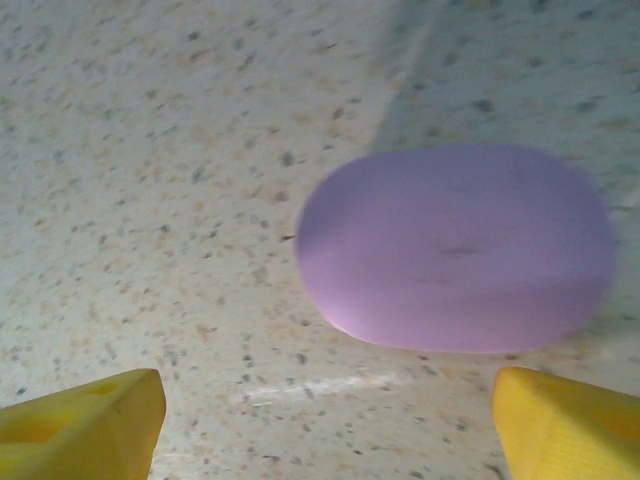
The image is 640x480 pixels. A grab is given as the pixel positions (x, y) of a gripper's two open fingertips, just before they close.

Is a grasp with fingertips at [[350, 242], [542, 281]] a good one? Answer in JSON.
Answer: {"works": false, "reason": "too_narrow"}

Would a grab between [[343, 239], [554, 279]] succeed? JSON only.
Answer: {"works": false, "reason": "too_narrow"}

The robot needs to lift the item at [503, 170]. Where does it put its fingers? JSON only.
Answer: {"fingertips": [[434, 382], [451, 99]]}

